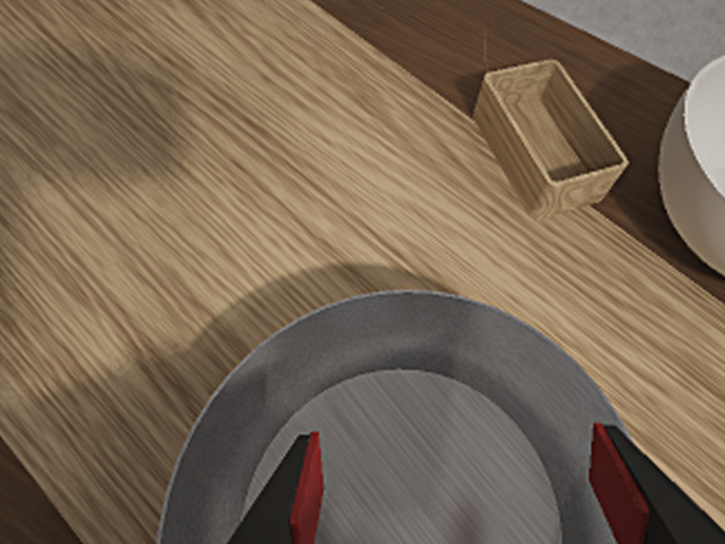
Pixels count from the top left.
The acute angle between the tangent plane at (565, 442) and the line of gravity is 29 deg.
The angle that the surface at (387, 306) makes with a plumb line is 4 deg.
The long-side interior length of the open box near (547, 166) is 65 millimetres.
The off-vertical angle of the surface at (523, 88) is 0 deg.
